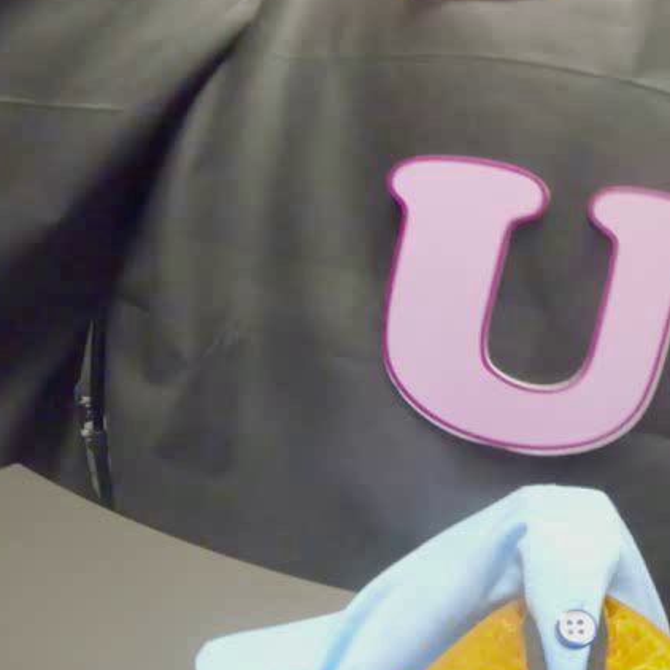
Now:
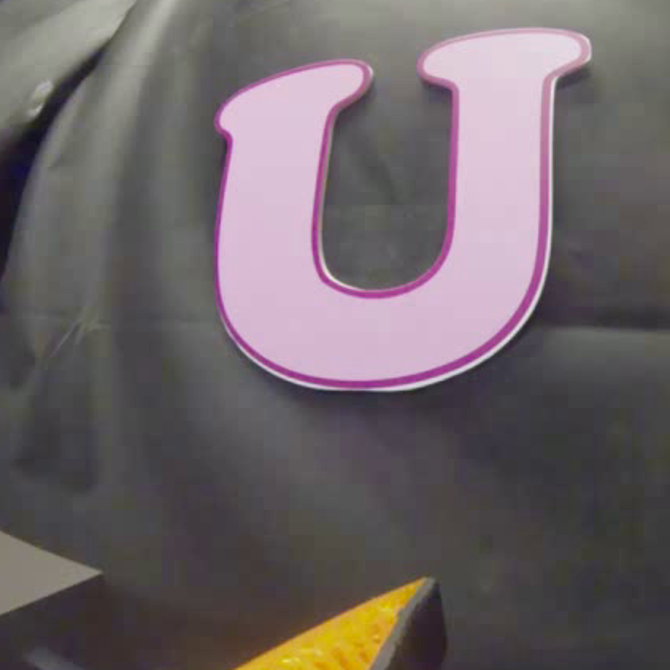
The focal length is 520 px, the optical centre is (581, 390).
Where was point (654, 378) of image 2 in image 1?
out of view
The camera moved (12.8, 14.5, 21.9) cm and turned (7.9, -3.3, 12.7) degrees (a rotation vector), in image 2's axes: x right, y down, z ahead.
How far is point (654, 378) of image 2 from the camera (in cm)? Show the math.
Match in image 1: out of view, so can't triangulate
Depth by eye: about 27.0 cm
